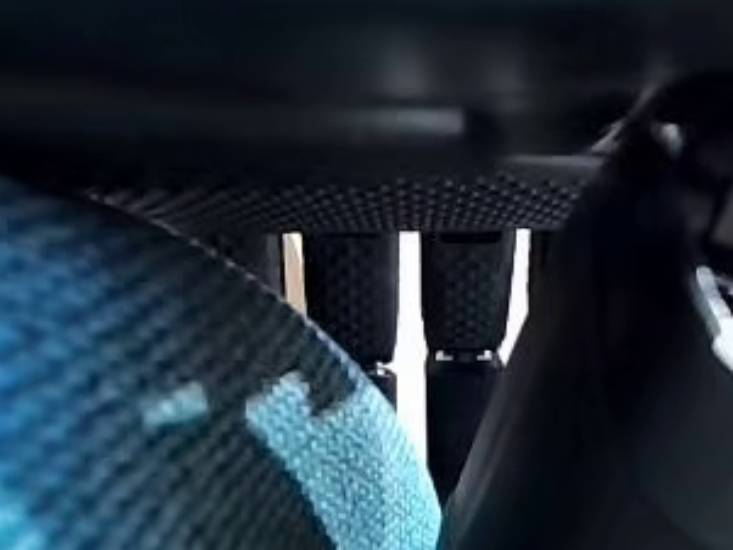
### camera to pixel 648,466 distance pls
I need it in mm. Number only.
68

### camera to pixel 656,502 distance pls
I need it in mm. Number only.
68

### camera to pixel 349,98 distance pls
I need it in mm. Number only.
64

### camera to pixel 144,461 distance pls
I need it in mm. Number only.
74

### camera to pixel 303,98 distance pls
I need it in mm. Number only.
64

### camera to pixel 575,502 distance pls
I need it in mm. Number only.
73

